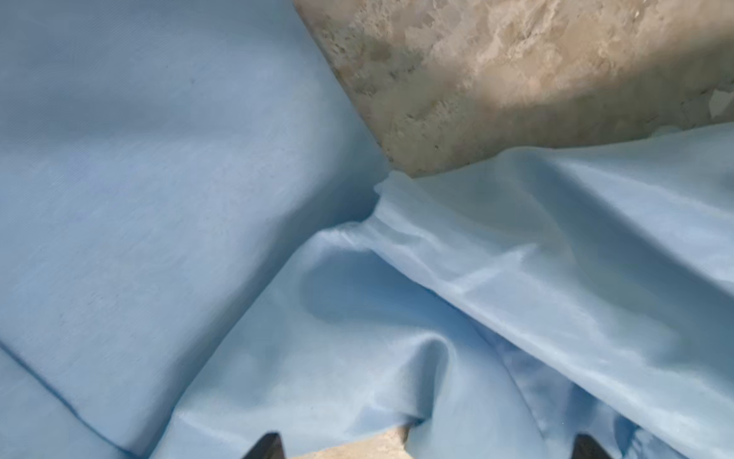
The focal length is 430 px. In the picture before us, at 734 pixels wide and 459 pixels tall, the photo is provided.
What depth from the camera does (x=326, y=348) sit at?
0.16 m

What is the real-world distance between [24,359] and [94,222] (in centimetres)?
5.4

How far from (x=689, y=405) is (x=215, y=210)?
0.617 feet

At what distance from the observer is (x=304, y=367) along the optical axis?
0.536 feet

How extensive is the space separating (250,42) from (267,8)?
1.3 centimetres

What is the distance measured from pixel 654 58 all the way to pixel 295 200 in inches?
7.51

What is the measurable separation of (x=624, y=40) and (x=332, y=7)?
5.63 inches

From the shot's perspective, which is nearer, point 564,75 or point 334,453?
point 564,75

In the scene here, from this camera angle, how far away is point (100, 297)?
175 mm

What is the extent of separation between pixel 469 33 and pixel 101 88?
0.14m

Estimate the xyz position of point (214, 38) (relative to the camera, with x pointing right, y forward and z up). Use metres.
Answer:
(-0.053, 0.158, 0.064)

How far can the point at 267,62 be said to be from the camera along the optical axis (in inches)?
6.44

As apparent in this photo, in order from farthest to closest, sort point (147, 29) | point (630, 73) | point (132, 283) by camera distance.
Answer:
point (630, 73), point (132, 283), point (147, 29)

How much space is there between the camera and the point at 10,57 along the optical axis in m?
0.15

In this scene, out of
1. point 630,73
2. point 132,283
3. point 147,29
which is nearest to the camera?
point 147,29

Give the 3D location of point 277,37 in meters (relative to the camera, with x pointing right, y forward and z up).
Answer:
(-0.032, 0.162, 0.067)

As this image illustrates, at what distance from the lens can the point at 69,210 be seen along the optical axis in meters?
0.16

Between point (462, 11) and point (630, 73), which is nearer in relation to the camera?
point (462, 11)

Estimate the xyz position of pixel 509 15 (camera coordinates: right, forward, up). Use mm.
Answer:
(63, 177, 88)

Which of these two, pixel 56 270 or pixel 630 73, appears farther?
pixel 630 73

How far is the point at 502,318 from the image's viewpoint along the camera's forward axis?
0.451 ft

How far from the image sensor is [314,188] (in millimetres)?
181

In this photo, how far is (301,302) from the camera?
0.17 metres
